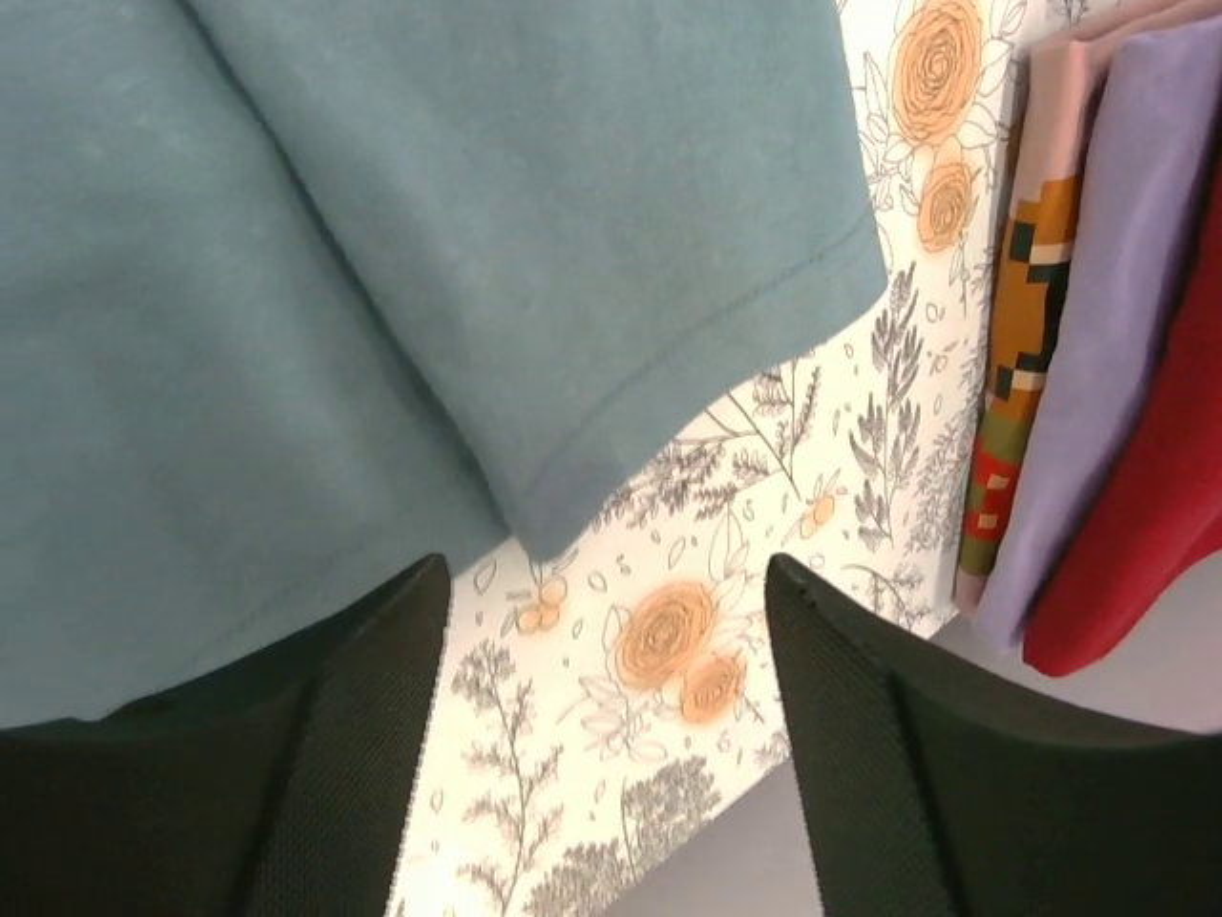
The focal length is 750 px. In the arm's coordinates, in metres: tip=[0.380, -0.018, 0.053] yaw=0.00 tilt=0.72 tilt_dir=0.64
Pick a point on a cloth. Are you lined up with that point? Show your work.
Cloth: pixel (1165, 81)
Going straight down, the gripper lands at: (535, 506)
Offset right in the picture ≈ 0.180 m
Offset up in the picture ≈ 0.086 m
Picture right, in the arm's axes = (cos(yaw), sin(yaw)) = (cos(0.00), sin(0.00)) = (1.000, 0.000)
Picture up, in the arm's axes = (-sin(yaw), cos(yaw)) = (0.000, 1.000)
Move = offset right × picture right + offset up × picture up = 0.180 × (1.000, 0.000) + 0.086 × (0.000, 1.000) = (0.180, 0.086) m
Target = tip + move = (0.380, -0.018) + (0.180, 0.086) = (0.560, 0.068) m
Distance to move = √(0.180² + 0.086²) = 0.199 m
Lined up (within 0.02 m)? 0.199 ≥ 0.02, so no
